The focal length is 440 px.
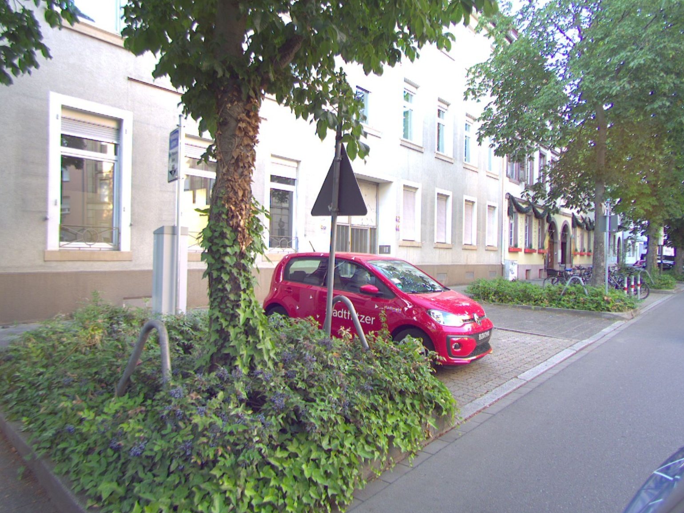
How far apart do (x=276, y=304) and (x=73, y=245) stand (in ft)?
12.8

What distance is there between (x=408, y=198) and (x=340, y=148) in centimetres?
1199

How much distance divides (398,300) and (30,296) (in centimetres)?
605

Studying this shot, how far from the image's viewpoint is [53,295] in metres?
7.29

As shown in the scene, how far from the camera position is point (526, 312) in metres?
11.6

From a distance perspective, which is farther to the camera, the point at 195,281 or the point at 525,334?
the point at 195,281

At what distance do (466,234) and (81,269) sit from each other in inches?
618

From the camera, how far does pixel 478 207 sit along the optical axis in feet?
67.2

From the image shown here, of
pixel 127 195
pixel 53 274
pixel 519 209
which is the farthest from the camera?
pixel 519 209

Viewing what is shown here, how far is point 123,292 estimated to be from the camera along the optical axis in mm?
8204

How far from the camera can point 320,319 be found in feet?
21.3

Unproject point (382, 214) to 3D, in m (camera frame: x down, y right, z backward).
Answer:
(-1.41, 1.39, -15.59)

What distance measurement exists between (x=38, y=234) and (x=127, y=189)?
5.71ft

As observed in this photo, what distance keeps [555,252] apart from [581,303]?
67.2 feet

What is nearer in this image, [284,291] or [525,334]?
[284,291]

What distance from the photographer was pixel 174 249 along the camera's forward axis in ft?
112

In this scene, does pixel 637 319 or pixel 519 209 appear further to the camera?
pixel 519 209

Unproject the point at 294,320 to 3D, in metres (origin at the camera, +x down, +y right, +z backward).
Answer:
(0.96, -0.74, -6.78)

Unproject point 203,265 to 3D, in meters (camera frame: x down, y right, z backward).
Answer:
(0.20, -3.07, -9.61)

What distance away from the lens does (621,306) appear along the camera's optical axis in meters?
11.8

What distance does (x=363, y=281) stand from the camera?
23.8 feet

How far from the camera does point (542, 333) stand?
8794mm

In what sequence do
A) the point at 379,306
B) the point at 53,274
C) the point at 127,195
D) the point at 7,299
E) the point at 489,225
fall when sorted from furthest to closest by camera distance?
the point at 489,225 → the point at 127,195 → the point at 53,274 → the point at 7,299 → the point at 379,306
